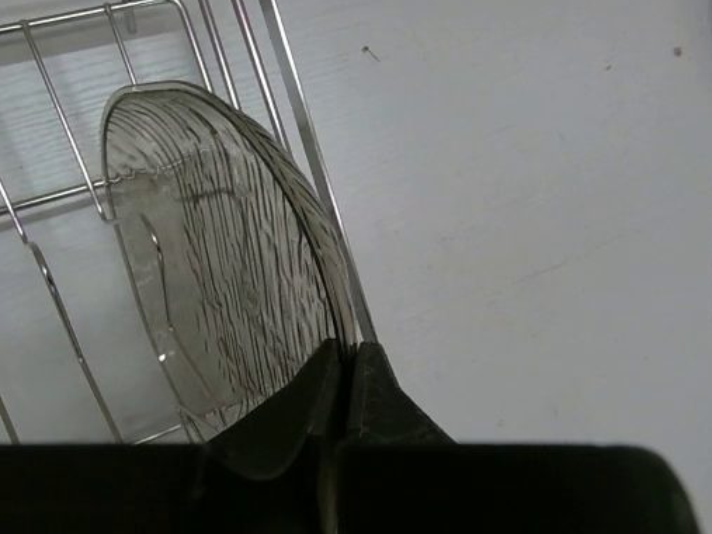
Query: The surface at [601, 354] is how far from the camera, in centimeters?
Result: 34.7 centimeters.
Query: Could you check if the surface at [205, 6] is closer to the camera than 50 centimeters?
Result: Yes.
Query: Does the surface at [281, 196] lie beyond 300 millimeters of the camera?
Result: No.
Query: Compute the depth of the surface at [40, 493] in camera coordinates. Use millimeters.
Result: 32 millimeters.
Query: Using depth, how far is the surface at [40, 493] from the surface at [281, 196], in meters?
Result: 0.126 meters.
